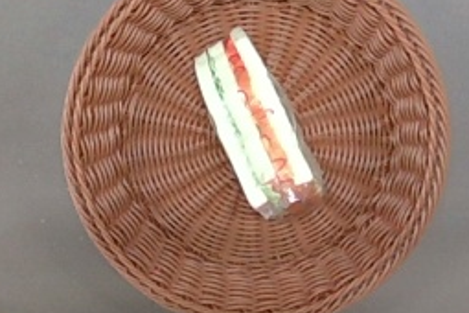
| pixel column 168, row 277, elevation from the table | 0.042 m |
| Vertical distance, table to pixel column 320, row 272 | 0.030 m |
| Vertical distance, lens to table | 0.599 m |
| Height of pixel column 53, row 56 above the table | 0.000 m |
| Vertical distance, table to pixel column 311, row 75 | 0.016 m |
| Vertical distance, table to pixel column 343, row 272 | 0.040 m |
